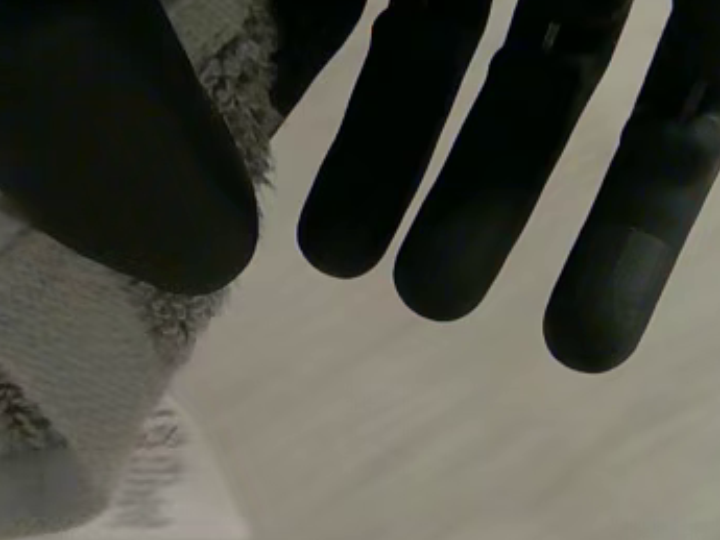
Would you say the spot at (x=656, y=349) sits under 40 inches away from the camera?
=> yep
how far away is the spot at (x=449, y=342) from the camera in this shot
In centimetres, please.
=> 57.5 centimetres
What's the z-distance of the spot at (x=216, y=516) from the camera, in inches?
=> 22.6 inches
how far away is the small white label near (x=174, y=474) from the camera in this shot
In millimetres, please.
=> 576 millimetres
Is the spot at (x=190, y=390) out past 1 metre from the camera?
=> nope
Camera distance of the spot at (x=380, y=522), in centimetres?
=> 57.3 centimetres
